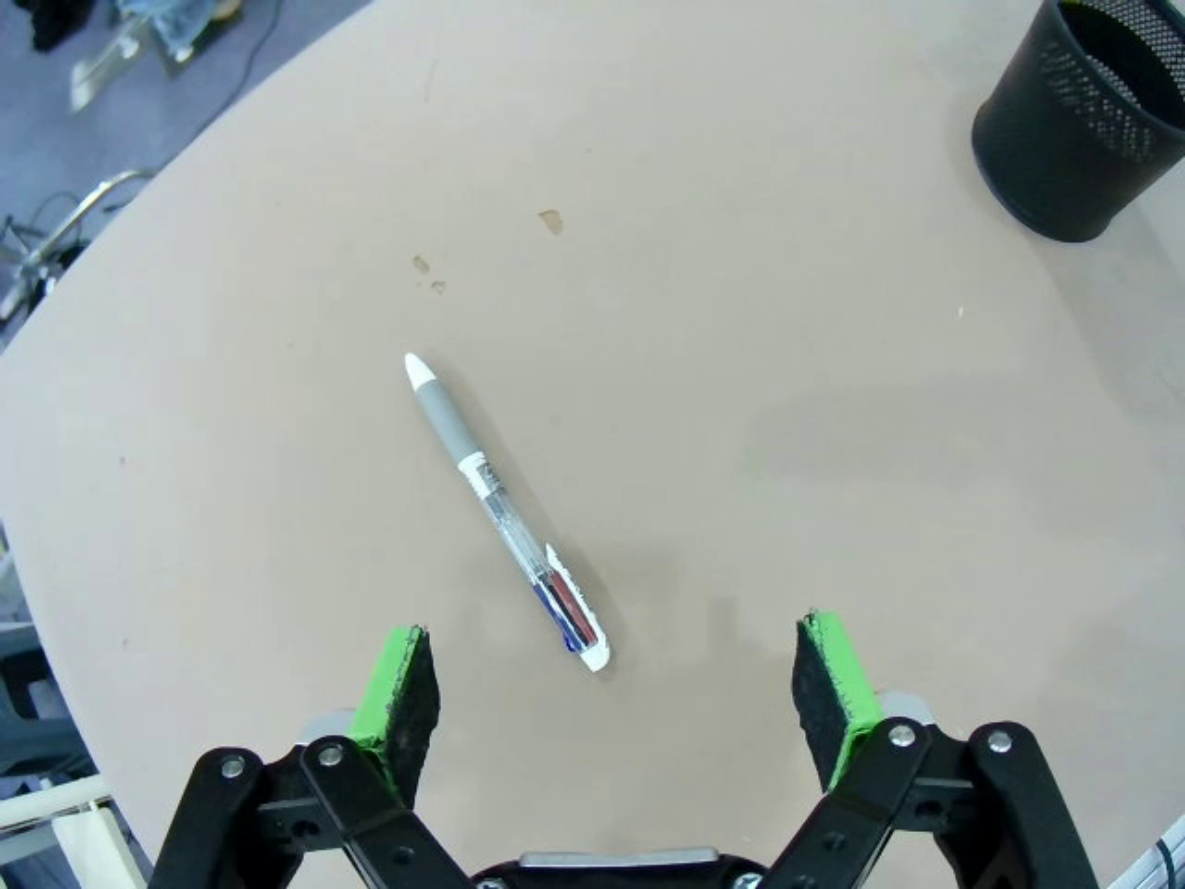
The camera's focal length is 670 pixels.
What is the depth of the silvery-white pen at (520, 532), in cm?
25.4
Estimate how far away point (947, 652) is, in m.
0.221
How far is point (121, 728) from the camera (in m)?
0.266
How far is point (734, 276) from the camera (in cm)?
25.0
